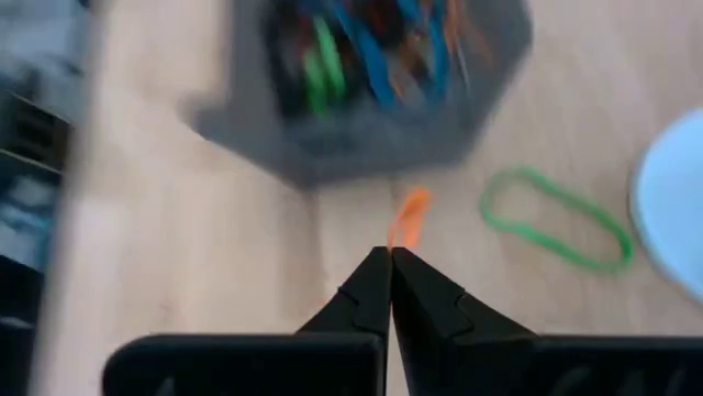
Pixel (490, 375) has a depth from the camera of 44 millimeters.
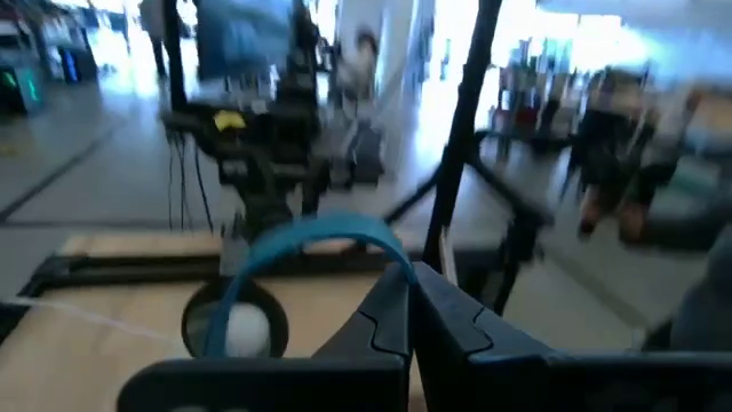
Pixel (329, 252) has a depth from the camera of 846 millimeters.
